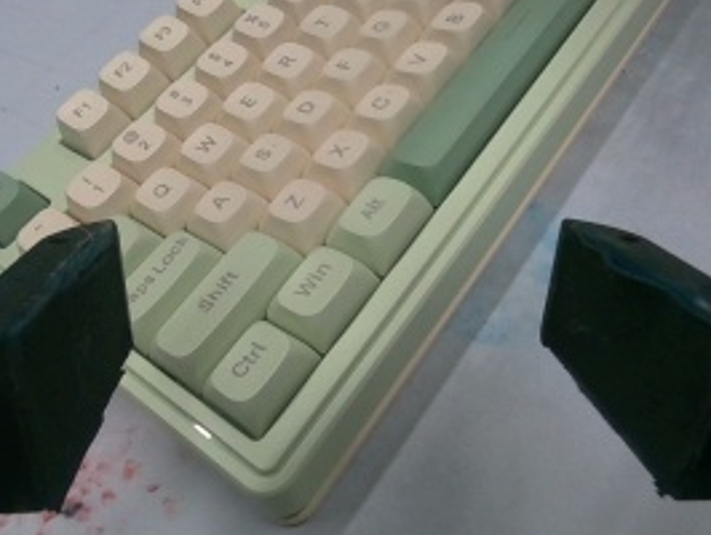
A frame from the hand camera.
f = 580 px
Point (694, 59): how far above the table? about 0 mm
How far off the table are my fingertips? about 48 mm
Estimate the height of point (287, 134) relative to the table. about 28 mm
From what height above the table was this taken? about 134 mm
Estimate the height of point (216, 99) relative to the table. about 31 mm
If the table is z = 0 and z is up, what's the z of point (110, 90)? about 37 mm
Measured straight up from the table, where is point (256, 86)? about 32 mm
